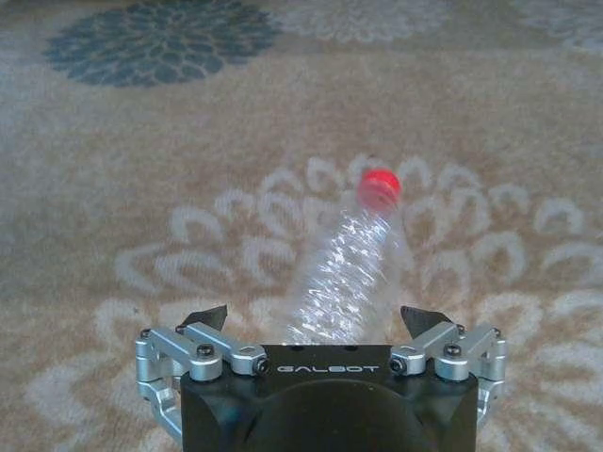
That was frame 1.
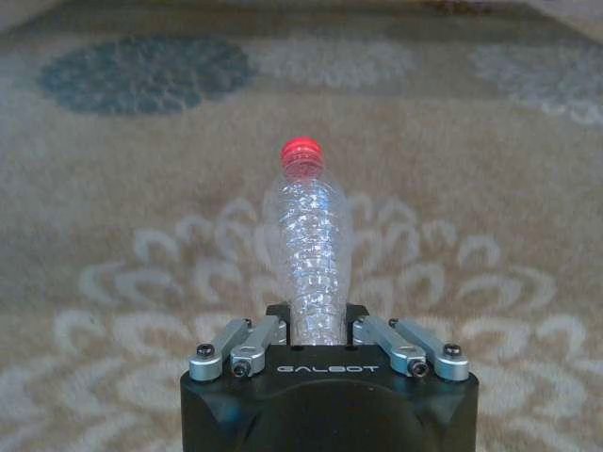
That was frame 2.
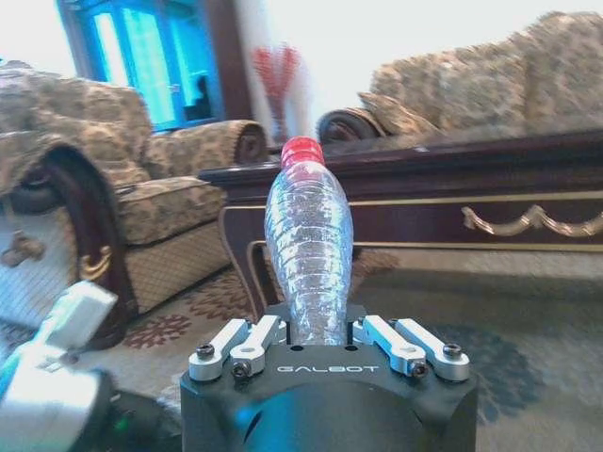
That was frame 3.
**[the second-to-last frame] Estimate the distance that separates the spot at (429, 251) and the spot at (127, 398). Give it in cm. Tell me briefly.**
Looks like 27.9 centimeters.

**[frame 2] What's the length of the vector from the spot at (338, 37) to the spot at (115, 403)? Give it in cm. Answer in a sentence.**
I get 81.7 centimeters.

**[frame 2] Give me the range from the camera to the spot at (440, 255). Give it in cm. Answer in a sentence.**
That's 35.1 centimeters.

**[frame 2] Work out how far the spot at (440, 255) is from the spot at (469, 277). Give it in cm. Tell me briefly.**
Around 3.3 centimeters, point to point.

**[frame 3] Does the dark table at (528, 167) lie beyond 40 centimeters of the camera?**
yes

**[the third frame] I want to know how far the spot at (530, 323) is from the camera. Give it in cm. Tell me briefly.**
98.1 centimeters or so.

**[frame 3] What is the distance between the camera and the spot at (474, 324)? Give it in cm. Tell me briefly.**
101.9 centimeters or so.

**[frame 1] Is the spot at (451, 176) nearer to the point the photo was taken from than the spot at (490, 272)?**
no

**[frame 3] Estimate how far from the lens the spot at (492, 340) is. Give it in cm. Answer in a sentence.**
I'd say 93.5 centimeters.

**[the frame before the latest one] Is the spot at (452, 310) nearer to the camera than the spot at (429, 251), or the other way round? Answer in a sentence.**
I'd say the spot at (452, 310).

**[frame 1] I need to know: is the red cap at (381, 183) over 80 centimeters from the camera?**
no

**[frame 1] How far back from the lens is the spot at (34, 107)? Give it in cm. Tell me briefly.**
Approximately 45.7 centimeters.

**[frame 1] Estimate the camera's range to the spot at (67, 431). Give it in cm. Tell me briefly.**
20.9 centimeters or so.

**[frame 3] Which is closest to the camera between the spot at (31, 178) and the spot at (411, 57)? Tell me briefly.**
The spot at (31, 178), I think.

